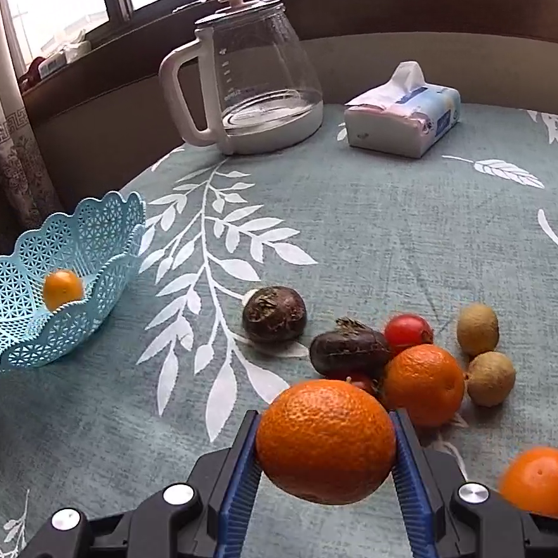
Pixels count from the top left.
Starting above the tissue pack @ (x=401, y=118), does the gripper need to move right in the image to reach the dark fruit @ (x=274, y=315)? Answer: no
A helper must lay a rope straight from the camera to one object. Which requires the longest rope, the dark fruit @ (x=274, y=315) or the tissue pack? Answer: the tissue pack
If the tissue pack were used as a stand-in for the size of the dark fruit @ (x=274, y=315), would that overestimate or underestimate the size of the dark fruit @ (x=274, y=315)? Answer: overestimate
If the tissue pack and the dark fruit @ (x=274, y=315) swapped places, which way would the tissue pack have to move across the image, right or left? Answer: left
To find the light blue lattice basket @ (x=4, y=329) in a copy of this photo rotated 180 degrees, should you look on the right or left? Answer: right
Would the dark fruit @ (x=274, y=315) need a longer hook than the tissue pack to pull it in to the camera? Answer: no
